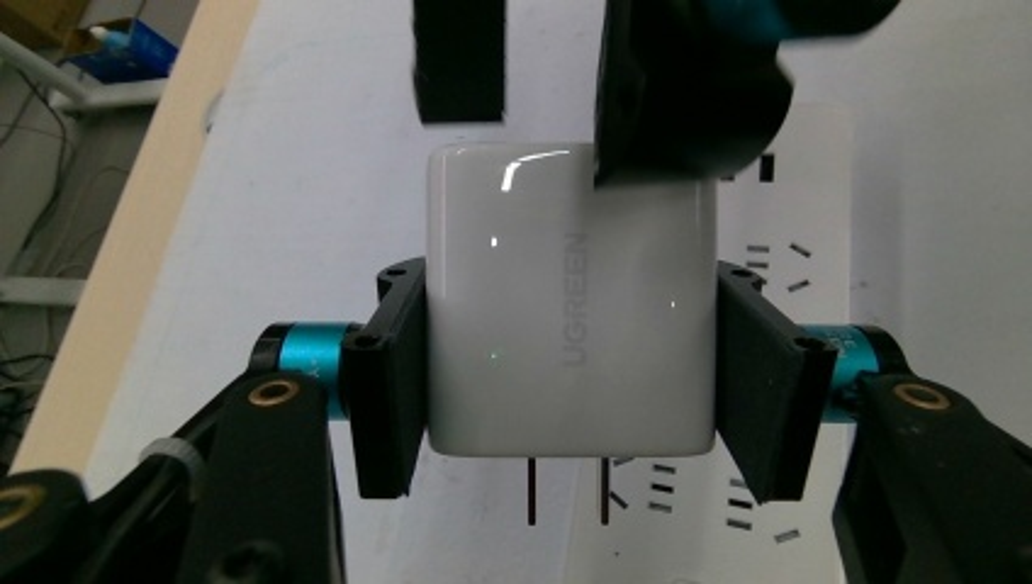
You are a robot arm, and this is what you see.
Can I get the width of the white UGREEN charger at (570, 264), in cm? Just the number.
4.2
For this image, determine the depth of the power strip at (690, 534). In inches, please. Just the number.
6.9
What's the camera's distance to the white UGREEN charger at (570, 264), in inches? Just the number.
3.0
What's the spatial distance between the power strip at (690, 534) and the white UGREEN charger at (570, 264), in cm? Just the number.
14.0
